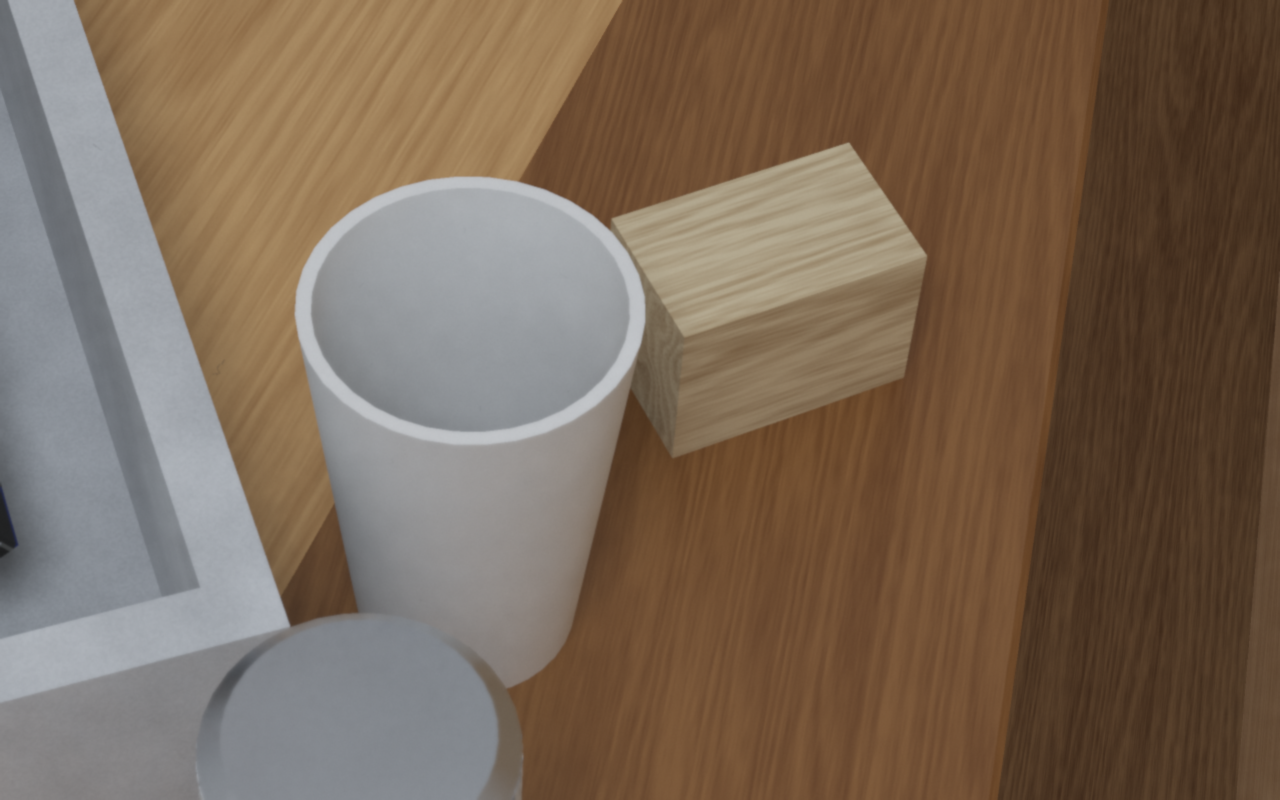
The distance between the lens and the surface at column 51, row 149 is 65.9 cm.
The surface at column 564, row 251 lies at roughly 61.4 cm from the camera.
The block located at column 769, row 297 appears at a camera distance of 67.3 cm.
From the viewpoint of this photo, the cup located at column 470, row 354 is 64.4 cm away.
